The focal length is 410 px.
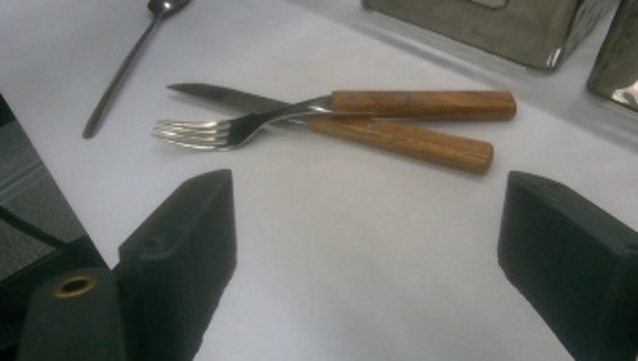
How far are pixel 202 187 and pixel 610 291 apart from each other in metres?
0.078

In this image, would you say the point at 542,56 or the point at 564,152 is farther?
the point at 542,56

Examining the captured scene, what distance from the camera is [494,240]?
0.181 meters

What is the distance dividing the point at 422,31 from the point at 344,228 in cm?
16.5

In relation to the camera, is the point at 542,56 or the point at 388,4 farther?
the point at 388,4

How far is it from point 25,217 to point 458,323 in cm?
127.0

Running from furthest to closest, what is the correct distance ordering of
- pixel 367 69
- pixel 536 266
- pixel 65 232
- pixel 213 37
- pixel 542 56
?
1. pixel 65 232
2. pixel 213 37
3. pixel 367 69
4. pixel 542 56
5. pixel 536 266

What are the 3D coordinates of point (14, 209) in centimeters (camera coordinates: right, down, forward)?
(-82.8, 8.0, 114.0)

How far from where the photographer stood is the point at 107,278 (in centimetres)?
6.5

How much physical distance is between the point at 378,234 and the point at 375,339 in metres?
0.047

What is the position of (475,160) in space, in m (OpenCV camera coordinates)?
(0.075, -0.010, 0.196)

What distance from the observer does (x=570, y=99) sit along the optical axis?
8.80 inches

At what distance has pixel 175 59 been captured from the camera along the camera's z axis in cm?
30.4

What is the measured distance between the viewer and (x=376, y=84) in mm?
256

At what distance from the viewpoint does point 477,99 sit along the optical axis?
21.6 cm

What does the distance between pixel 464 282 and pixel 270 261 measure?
0.279 ft

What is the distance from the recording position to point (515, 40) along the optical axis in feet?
0.765

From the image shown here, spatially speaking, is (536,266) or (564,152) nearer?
(536,266)

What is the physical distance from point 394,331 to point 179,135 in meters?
0.164

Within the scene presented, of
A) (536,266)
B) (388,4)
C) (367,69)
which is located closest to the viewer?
(536,266)

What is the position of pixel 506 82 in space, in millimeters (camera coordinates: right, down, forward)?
(111, -58, 239)

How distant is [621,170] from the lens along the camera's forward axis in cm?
19.2

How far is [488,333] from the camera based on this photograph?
0.158m
